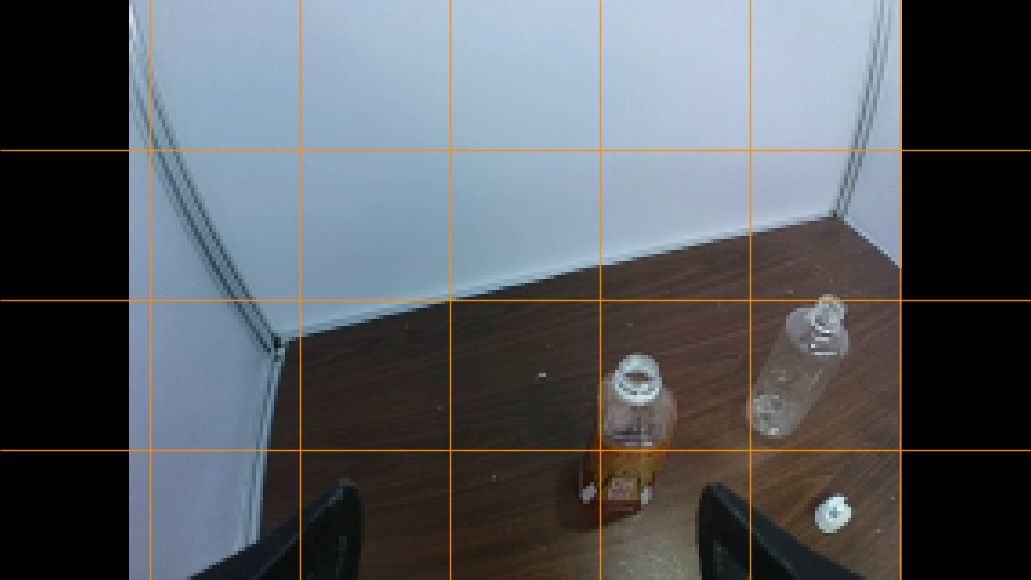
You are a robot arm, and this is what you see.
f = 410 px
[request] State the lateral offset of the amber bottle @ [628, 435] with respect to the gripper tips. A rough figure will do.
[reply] Right by 65 mm
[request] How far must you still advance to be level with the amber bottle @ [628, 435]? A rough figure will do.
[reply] 132 mm
